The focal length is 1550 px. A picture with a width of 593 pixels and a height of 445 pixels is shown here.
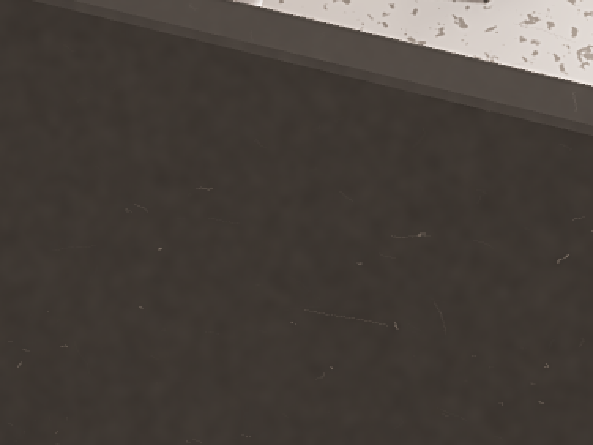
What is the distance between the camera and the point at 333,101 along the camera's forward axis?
0.727 ft

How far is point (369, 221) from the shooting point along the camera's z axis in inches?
9.83

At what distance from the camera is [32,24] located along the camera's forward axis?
0.23 metres

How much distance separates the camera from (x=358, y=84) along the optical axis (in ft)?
0.71
